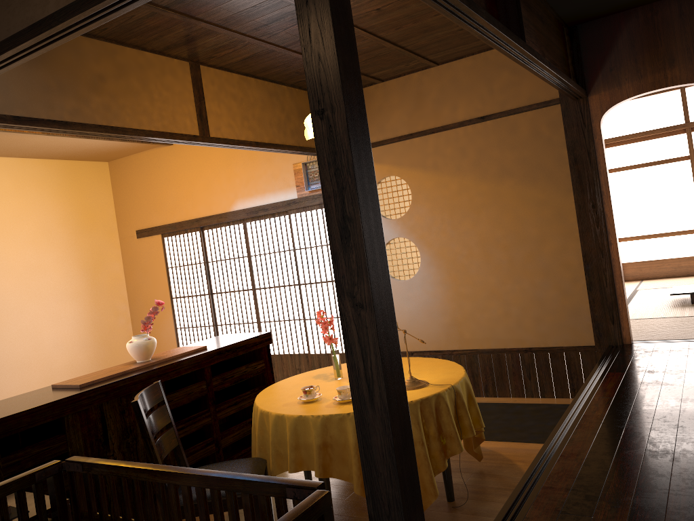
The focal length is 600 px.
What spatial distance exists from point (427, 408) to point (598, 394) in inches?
46.6

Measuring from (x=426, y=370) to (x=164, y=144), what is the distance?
4.73 m

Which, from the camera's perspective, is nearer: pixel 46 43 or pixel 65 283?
pixel 46 43

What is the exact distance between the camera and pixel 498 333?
534cm

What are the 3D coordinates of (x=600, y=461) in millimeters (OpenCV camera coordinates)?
(1126, 971, 2671)

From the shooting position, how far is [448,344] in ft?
18.4

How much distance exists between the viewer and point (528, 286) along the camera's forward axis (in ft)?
17.0

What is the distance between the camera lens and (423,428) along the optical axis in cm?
316

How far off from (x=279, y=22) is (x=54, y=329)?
492cm

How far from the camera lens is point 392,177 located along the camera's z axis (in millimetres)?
7171

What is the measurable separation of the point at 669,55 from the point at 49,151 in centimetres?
622

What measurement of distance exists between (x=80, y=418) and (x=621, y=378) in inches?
129

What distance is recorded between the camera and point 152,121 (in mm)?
4025

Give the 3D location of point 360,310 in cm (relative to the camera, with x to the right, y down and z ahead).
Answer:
(3, 17, 152)

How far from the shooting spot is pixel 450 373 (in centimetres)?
363

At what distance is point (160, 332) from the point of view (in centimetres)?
762

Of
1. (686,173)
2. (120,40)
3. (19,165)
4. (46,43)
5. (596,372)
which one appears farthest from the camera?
(686,173)

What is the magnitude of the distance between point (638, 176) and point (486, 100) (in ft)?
27.5

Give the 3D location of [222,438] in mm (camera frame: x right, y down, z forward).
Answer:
(-847, 1331, 4094)

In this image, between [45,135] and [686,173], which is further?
[686,173]

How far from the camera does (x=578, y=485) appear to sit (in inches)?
97.3

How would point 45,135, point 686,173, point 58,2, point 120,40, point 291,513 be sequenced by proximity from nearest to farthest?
point 291,513 < point 58,2 < point 120,40 < point 45,135 < point 686,173

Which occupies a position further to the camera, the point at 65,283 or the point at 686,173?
the point at 686,173
